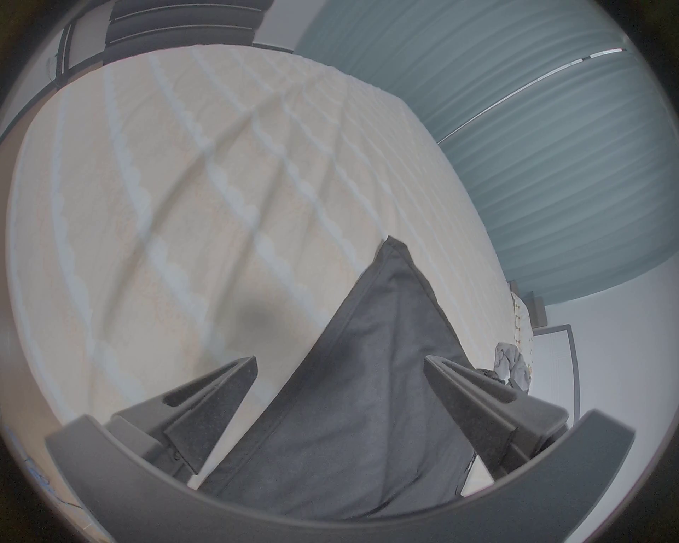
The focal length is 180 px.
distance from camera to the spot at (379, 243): 23 cm.
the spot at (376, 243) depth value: 23 cm.
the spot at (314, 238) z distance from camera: 18 cm.
